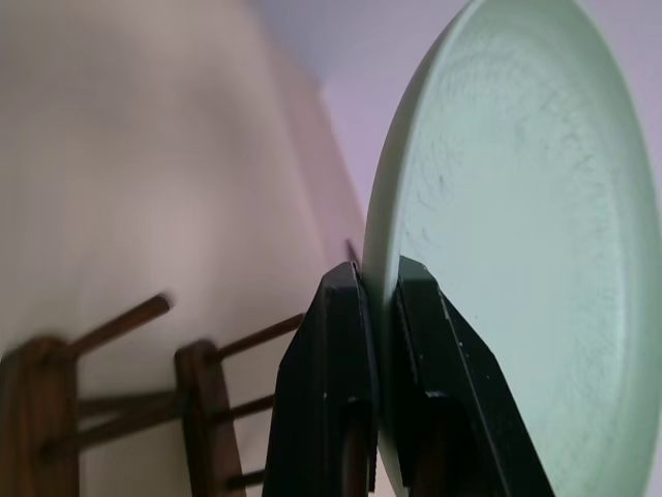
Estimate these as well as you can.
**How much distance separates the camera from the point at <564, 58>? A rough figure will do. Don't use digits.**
One hundred fifty-four millimetres

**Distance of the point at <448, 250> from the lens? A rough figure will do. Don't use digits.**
One hundred thirty millimetres

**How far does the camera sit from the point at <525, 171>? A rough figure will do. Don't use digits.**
One hundred fifty-nine millimetres

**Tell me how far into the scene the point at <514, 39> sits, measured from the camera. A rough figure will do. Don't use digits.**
One hundred forty millimetres

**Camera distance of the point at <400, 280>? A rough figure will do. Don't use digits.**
Seventy-eight millimetres

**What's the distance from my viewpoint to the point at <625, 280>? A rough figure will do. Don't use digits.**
One hundred ninety-five millimetres

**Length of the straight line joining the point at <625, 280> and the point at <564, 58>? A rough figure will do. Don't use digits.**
One hundred eleven millimetres

